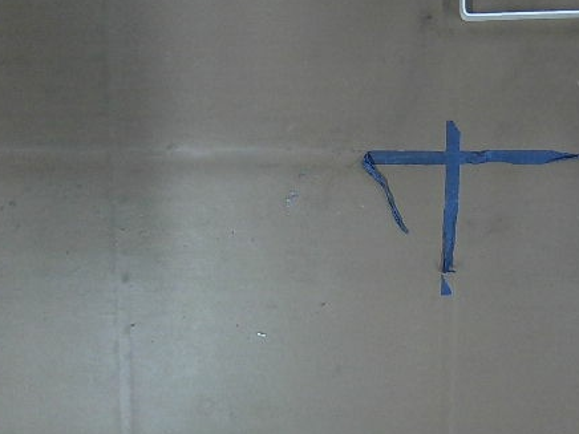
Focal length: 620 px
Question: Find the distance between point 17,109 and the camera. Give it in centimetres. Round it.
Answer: It's roughly 48 centimetres from the lens.

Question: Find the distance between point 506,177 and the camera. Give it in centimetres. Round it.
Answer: It's roughly 44 centimetres from the lens.

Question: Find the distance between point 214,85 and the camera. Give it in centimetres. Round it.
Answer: It's roughly 46 centimetres from the lens.

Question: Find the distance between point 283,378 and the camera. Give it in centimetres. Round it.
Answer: It's roughly 47 centimetres from the lens.

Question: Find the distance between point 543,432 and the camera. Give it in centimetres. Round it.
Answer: It's roughly 45 centimetres from the lens.

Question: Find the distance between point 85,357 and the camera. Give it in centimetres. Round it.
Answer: It's roughly 49 centimetres from the lens.

